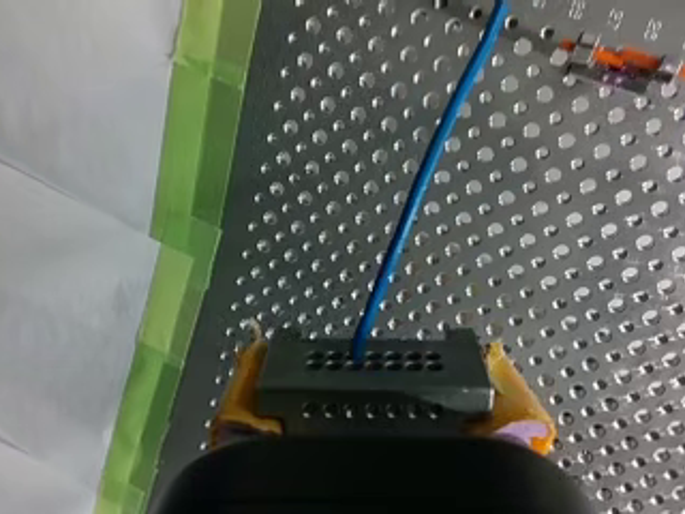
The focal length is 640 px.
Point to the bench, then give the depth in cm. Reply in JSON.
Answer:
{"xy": [602, 279], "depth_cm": 37.1}

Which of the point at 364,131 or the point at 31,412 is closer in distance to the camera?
the point at 364,131

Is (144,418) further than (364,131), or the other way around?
(144,418)

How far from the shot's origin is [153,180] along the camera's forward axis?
44.5 centimetres

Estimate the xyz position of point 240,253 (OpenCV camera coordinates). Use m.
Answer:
(-0.069, -0.002, 0.438)

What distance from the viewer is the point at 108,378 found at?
0.506 m

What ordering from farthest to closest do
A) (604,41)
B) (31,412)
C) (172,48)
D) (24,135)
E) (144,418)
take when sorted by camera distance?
(31,412) → (144,418) → (24,135) → (172,48) → (604,41)

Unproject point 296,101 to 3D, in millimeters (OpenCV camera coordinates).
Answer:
(-28, -95, 399)

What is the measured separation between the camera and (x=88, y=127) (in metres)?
0.451

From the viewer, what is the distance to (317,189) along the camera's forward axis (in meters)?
0.410

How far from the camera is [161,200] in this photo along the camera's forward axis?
446 millimetres

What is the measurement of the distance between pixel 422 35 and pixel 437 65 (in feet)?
0.060

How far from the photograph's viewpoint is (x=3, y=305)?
20.80 inches

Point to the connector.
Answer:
[375, 375]

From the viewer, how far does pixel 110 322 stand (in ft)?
1.611

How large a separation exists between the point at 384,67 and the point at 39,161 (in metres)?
0.261

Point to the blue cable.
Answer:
(422,183)

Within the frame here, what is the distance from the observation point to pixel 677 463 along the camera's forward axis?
0.386 metres

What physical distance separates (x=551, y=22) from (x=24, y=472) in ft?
1.782

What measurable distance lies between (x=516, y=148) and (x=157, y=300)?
271 millimetres

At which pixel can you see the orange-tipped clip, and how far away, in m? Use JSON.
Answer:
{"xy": [623, 58], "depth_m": 0.340}
